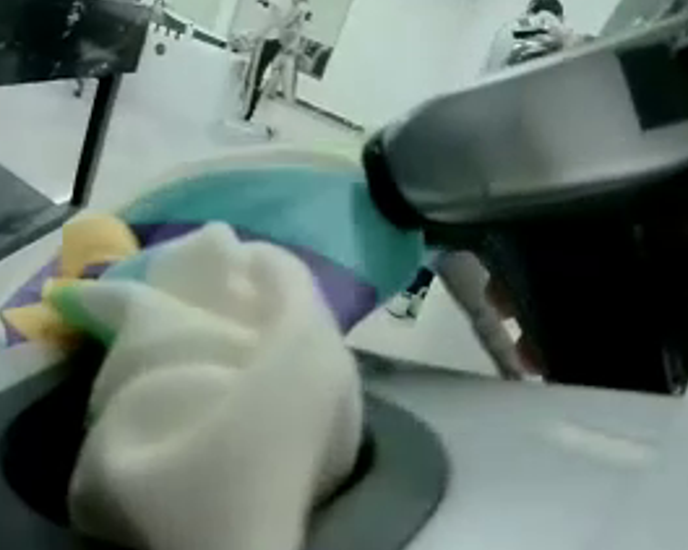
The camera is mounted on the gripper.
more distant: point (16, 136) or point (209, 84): Point (209, 84)
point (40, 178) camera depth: 1.29 meters
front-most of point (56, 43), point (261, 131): Point (56, 43)
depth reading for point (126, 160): 1.77 meters
